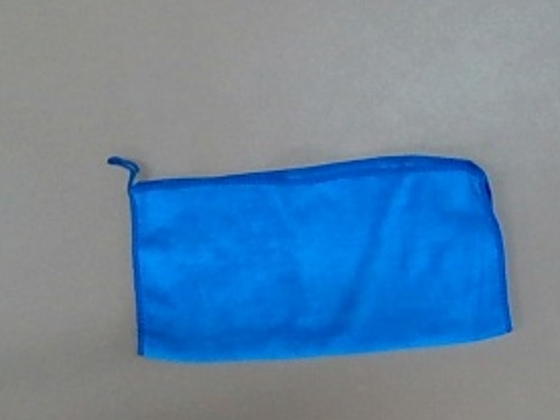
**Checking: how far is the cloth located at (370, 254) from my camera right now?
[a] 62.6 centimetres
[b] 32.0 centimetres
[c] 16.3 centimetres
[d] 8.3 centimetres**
[a]

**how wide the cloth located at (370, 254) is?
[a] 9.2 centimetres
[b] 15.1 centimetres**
[b]

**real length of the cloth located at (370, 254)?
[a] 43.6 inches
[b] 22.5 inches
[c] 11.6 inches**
[c]

